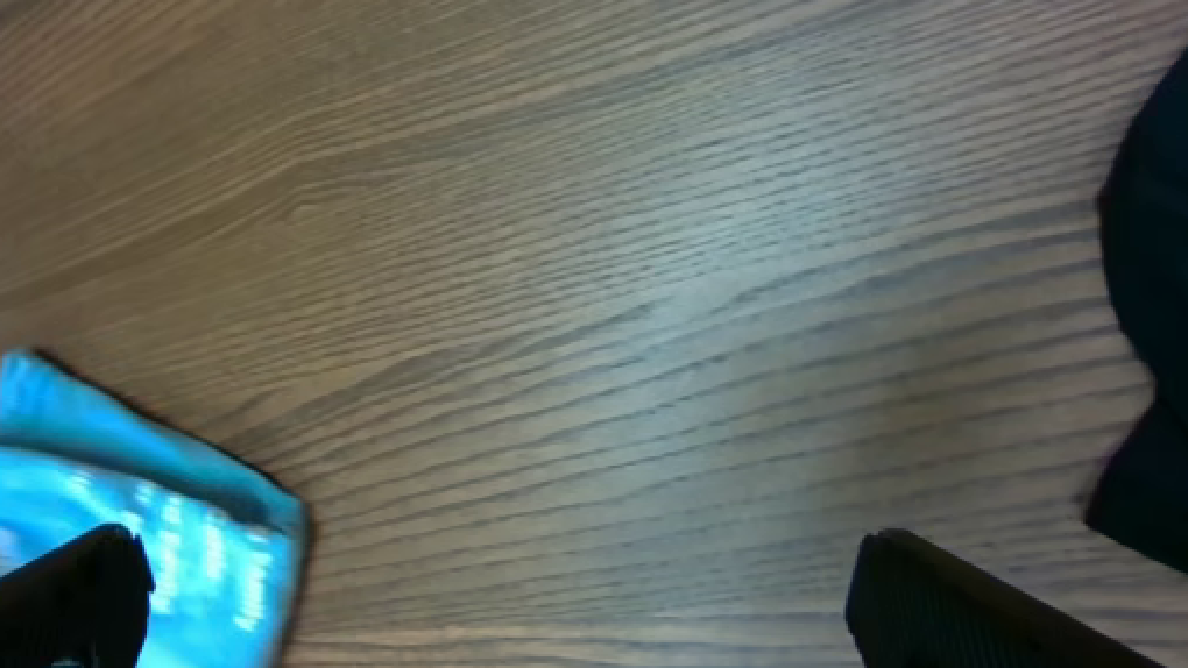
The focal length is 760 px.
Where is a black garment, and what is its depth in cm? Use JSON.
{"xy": [1170, 503], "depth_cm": 23.0}
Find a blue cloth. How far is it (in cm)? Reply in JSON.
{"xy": [89, 475], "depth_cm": 39.4}
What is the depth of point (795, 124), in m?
0.28
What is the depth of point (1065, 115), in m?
0.24
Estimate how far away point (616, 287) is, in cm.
30.2
